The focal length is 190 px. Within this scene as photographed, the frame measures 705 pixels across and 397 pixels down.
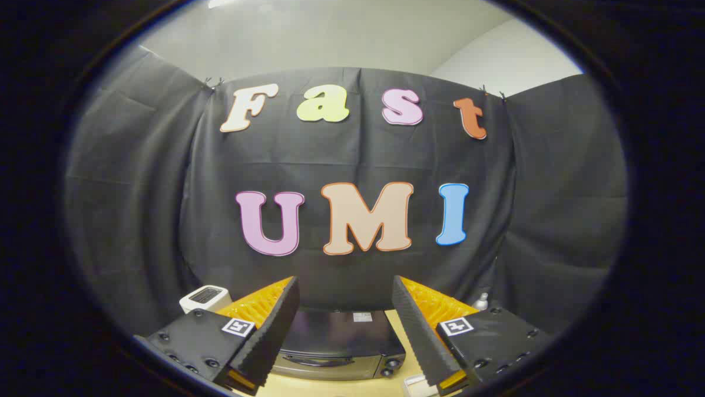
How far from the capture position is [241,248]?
68.6 centimetres

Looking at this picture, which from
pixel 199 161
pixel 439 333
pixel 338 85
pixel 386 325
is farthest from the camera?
pixel 338 85

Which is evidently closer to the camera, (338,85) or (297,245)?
(297,245)

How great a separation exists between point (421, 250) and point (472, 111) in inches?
36.99

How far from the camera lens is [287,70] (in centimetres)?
79.0

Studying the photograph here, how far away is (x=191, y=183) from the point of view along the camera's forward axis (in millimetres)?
670

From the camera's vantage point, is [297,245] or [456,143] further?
[456,143]

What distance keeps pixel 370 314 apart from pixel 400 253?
0.335m

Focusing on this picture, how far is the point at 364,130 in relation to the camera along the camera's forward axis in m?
0.776

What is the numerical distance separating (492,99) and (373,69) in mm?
838

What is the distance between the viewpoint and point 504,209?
840mm

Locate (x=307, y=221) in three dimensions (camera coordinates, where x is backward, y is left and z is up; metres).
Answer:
(-0.716, 0.173, -0.100)

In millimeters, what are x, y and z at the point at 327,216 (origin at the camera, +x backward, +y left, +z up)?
(-725, 96, -79)

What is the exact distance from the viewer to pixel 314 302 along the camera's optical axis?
69.7 centimetres

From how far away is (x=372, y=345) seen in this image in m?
0.319

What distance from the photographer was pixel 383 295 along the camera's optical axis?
729mm

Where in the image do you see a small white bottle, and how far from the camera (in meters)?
(481, 302), 0.473 meters

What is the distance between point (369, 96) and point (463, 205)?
2.411 ft

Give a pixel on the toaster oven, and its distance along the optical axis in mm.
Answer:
(338, 344), 327 mm

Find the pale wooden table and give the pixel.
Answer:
[323,390]
